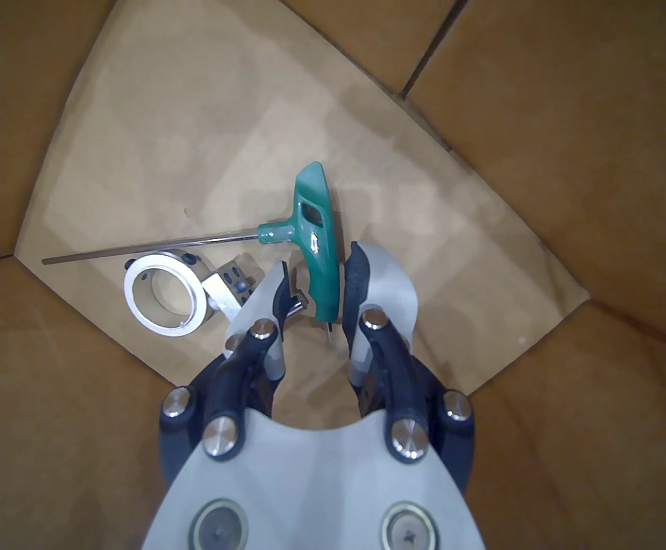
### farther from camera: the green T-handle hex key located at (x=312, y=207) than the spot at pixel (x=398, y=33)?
Yes.

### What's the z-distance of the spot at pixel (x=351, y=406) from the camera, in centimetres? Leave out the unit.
16.0

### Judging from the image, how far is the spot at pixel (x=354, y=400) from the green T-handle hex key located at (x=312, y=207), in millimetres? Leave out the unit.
125

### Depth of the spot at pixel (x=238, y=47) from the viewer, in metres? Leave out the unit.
0.109

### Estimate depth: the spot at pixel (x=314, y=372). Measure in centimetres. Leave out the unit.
15.5

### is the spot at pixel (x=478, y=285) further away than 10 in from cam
No.

